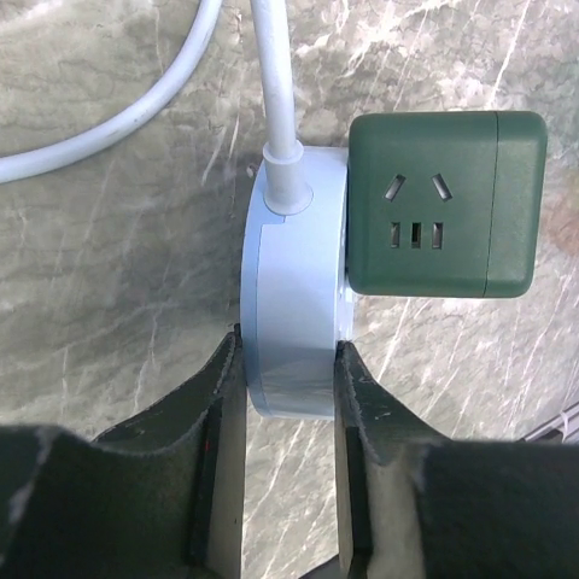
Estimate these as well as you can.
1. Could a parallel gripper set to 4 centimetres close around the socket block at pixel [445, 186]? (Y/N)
N
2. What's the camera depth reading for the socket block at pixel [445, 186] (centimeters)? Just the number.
13.9
